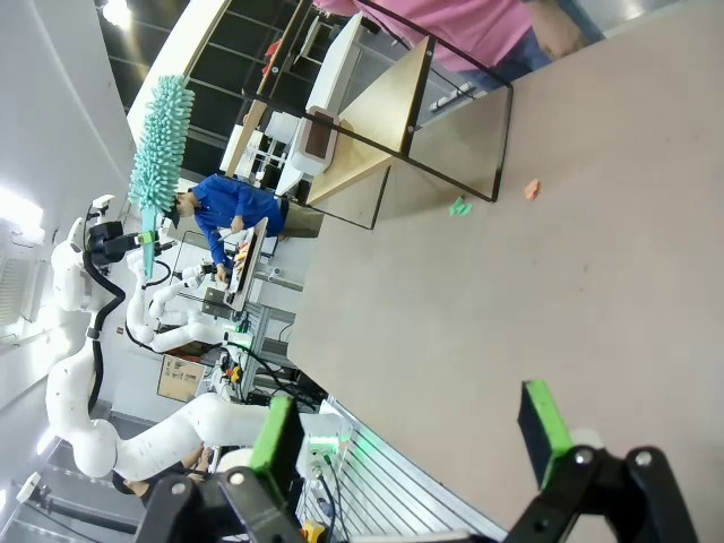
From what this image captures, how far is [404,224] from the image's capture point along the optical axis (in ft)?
2.487

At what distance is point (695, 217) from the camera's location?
0.261m

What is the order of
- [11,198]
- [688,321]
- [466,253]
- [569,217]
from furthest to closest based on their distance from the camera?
[11,198]
[466,253]
[569,217]
[688,321]

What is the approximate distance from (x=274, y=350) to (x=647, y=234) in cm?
236.9

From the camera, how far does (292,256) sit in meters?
3.143

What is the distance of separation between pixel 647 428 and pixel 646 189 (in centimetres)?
21.9

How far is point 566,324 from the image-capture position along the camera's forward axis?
14.86 inches

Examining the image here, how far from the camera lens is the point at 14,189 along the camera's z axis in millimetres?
2001

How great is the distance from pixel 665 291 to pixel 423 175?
52.0 centimetres

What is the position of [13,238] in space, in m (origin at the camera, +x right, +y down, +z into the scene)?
(-2.443, -0.314, 2.212)

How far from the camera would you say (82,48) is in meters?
1.943

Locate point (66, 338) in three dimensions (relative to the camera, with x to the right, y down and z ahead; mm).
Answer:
(-3311, 655, 3905)

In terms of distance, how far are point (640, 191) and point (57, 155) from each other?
336.5 cm

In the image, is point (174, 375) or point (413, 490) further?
point (174, 375)

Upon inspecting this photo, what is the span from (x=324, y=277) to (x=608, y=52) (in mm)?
869

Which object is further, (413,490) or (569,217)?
(413,490)

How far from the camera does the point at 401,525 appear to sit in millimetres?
654

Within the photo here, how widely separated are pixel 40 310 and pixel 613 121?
422.2 cm

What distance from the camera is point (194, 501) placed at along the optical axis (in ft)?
0.280

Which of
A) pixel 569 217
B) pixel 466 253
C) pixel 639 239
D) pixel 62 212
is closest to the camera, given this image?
pixel 639 239

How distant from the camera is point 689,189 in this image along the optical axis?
27.0 centimetres

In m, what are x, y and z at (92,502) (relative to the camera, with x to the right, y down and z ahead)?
(-2.512, 2.121, 2.971)
